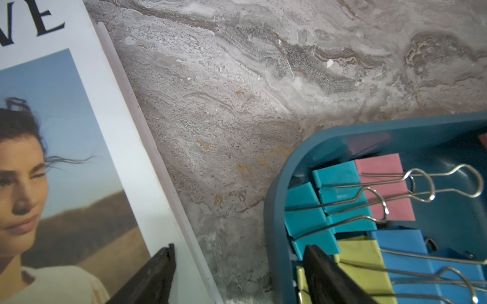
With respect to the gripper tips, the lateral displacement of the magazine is 8.1cm left.
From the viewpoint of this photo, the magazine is 9.2cm away.
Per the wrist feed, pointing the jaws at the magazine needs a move up.
